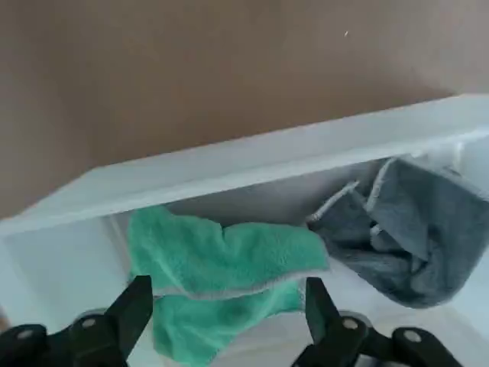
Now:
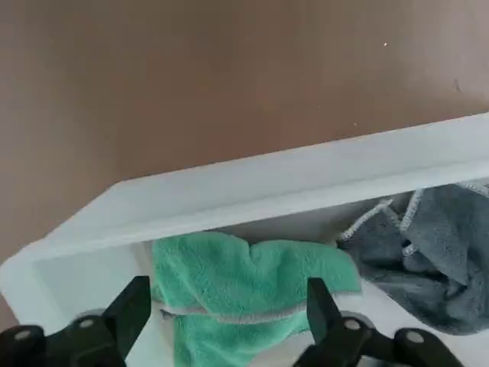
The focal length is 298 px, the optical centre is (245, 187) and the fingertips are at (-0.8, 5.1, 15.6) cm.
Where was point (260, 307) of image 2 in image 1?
[232, 284]
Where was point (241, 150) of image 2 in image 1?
[213, 136]
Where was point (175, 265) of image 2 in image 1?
[150, 248]
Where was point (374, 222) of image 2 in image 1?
[342, 204]
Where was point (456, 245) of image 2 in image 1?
[417, 223]
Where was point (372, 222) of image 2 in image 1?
[340, 204]
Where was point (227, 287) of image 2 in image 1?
[200, 267]
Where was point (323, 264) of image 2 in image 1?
[293, 244]
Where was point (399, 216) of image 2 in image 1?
[365, 198]
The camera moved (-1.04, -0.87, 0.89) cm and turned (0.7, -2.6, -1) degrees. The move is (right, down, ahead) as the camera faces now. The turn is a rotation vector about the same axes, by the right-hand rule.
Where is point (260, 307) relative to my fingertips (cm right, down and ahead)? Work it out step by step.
Match in image 1: (232, 284)
Lens distortion: small
With the camera's turn undone = (232, 284) rotated by (-0.7, 2.6, 1) degrees = (244, 288)
Disparity in y = 288 - 307 = -19 px
Pixels from centre = 288 - 187 = 101 px
Depth = (focal length × move down - pixels from centre × move ahead) / disparity = (298 × (-0.87) - 101 × 0.89) / (-19) = (-259.26 - 89.89) / (-19) = -349.15 / (-19) = 18.4 cm
Right of the camera = (x - centre x) × depth / focal length = (260 - 245) × 18.4 / 298 = 0.9 cm
Down from the camera = (y - centre y) × depth / focal length = (307 - 187) × 18.4 / 298 = 7.4 cm
Offset = (right, down, depth) - fingertips = (0.9, 7.4, 18.4) - (-0.8, 5.1, 15.6) = (1.7, 2.3, 2.8) cm
Between the fingers? no
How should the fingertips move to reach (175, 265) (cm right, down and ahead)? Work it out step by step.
Match in image 1: (150, 248)
Lens distortion: small
With the camera's turn undone = (150, 248) rotated by (-0.7, 2.6, 1) degrees = (163, 249)
Disparity in y = 249 - 265 = -16 px
Pixels from centre = 249 - 187 = 62 px
Depth = (focal length × move down - pixels from centre × move ahead) / disparity = (298 × (-0.87) - 62 × 0.89) / (-16) = (-259.26 - 55.18) / (-16) = -314.44 / (-16) = 19.7 cm
Right of the camera = (x - centre x) × depth / focal length = (175 - 245) × 19.7 / 298 = -4.6 cm
Down from the camera = (y - centre y) × depth / focal length = (265 - 187) × 19.7 / 298 = 5.2 cm
Offset = (right, down, depth) - fingertips = (-4.6, 5.2, 19.7) - (-0.8, 5.1, 15.6) = (-3.8, 0.1, 4.1) cm
Between the fingers? no
